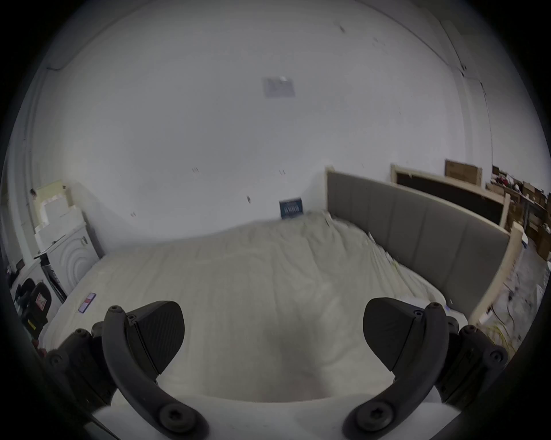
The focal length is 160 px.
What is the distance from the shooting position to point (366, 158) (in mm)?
1263

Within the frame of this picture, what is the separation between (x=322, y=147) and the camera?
115.3cm

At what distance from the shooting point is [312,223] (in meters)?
1.042

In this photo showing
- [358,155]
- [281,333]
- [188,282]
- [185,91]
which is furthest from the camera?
[358,155]

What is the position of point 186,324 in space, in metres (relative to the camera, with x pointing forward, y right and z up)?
(0.432, -0.310, -0.359)

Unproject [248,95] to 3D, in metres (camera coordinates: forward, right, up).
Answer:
(0.907, -0.190, 0.869)

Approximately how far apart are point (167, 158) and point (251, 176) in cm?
64.0

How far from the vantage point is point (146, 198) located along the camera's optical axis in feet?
3.251

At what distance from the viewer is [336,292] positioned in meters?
0.512

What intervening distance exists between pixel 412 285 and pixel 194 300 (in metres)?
0.826

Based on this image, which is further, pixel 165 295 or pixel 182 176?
pixel 182 176

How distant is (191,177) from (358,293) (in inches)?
46.53

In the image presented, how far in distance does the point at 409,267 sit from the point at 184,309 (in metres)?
0.884

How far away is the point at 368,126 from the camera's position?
45.51 inches

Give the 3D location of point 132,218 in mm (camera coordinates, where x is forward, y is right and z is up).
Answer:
(1005, -1190, 17)

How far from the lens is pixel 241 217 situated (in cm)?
121.3

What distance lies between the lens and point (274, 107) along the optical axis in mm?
980

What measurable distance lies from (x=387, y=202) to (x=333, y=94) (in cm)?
102.8

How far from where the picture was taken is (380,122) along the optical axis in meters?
1.158

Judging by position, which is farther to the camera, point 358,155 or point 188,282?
point 358,155

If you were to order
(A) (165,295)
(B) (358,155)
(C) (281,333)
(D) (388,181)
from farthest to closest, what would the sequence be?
(D) (388,181)
(B) (358,155)
(A) (165,295)
(C) (281,333)

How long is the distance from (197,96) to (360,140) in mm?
1346

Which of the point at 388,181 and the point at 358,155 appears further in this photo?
the point at 388,181
